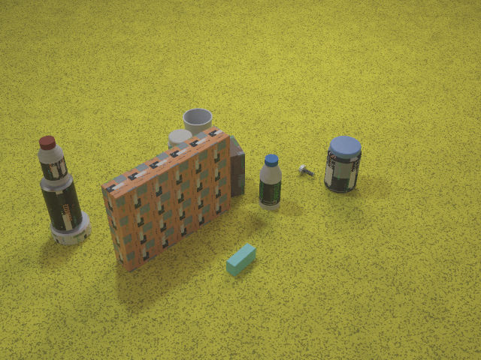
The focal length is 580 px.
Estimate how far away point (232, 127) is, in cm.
158.6
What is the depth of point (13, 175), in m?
1.430
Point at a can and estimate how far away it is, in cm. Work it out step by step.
Pixel: (62, 205)
Endpoints: (47, 206), (77, 198)
Apparent size = sqrt((77 - 47)**2 + (206 - 198)**2) = 31 px
True size ~ 6.3 cm
Depth = focal length * true size / apparent size = 580 * 6.3 / 31 = 117.9 cm
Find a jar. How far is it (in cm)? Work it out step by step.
Pixel: (343, 164)
Endpoints: (338, 192), (347, 135)
Apparent size = sqrt((347 - 338)**2 + (192 - 135)**2) = 58 px
True size ~ 13.5 cm
Depth = focal length * true size / apparent size = 580 * 13.5 / 58 = 135.0 cm
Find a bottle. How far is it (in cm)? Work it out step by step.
Pixel: (52, 162)
Endpoints: (41, 164), (64, 157)
Apparent size = sqrt((64 - 41)**2 + (164 - 157)**2) = 24 px
True size ~ 4.5 cm
Depth = focal length * true size / apparent size = 580 * 4.5 / 24 = 108.8 cm
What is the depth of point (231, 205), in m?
1.351
